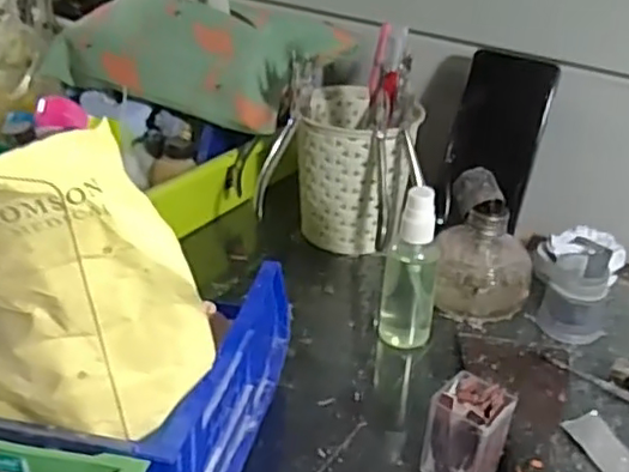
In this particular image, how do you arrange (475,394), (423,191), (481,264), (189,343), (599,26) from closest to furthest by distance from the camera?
(189,343)
(475,394)
(423,191)
(481,264)
(599,26)

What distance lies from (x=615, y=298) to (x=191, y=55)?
14.96 inches

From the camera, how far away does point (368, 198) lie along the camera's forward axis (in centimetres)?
55.4

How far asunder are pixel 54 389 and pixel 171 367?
0.142 ft

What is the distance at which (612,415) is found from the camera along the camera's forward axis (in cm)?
42.8

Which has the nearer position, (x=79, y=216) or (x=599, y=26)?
(x=79, y=216)

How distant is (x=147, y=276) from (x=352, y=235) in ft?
1.061

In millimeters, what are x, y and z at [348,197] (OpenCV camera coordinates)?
(26, -30, 552)

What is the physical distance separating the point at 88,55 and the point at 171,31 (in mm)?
77

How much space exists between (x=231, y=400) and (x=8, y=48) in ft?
1.380

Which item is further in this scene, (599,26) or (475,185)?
(599,26)

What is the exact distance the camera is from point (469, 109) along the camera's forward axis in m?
0.699

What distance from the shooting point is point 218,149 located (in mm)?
596

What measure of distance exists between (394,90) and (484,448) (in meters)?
0.268

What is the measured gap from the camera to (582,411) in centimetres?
42.6

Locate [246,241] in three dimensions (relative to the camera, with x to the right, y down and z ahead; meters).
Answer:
(-0.061, 0.005, 0.663)

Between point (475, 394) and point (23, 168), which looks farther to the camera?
point (475, 394)

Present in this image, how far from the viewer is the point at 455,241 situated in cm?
51.4

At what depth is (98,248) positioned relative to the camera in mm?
247

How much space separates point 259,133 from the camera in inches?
22.07

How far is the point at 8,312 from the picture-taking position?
0.860 ft

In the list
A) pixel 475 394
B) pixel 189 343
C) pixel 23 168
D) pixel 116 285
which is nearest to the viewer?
pixel 23 168

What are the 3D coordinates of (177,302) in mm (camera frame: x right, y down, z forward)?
(-50, 24, 270)
